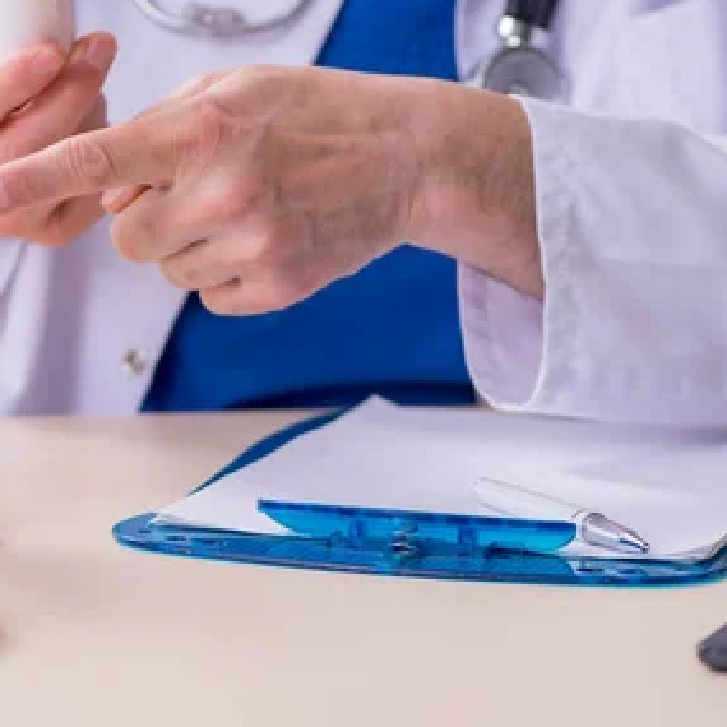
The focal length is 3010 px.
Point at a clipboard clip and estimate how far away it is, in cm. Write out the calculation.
Location: (417, 531)
Endpoints: (258, 508), (572, 542)
Apparent size = √((572 − 258)² + (542 − 508)²) = 316 px
Physical size ≈ 10.9 cm
Distance = focal length × physical size ÷ apparent size = 3010 × 10.9 ÷ 316 = 103.8 cm
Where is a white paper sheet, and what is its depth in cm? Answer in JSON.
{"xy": [521, 455], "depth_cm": 118.4}
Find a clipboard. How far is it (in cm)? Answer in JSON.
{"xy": [473, 547], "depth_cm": 103.6}
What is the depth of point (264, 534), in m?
1.046
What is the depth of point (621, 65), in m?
1.330
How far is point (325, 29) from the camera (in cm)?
135.5
